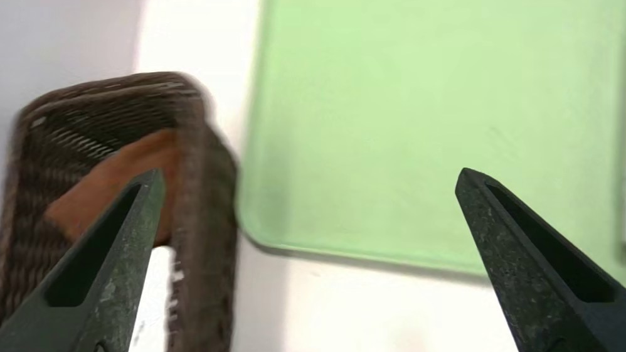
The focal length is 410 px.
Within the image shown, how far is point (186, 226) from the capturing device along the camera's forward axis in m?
0.224

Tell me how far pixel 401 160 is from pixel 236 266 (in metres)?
0.152

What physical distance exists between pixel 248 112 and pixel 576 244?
23.2 cm

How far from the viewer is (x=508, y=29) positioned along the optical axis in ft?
0.850

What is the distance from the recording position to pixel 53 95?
29.1 centimetres

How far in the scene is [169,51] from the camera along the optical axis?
391 millimetres

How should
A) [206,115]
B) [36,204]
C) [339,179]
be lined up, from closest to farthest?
[206,115] < [339,179] < [36,204]

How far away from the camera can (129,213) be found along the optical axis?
0.094 m

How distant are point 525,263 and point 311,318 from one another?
0.716 ft

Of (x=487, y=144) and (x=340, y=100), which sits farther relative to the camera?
(x=340, y=100)

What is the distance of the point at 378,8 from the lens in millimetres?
298

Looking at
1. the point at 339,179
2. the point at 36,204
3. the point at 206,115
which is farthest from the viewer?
the point at 36,204

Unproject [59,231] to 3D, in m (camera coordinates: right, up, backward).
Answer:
(-0.218, -0.048, -0.326)

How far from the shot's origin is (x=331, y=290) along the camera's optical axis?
0.929 feet

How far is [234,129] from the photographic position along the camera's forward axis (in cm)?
33.9

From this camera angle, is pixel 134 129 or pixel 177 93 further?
pixel 134 129

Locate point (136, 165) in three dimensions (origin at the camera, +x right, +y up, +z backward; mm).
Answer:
(-124, 8, -274)

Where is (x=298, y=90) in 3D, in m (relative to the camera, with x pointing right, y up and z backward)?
(-0.012, 0.066, -0.316)

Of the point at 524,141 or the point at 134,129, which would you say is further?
the point at 134,129

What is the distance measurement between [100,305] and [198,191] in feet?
0.527

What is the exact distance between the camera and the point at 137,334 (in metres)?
0.296

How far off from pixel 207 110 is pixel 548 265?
0.650ft

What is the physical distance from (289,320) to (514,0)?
0.256 m
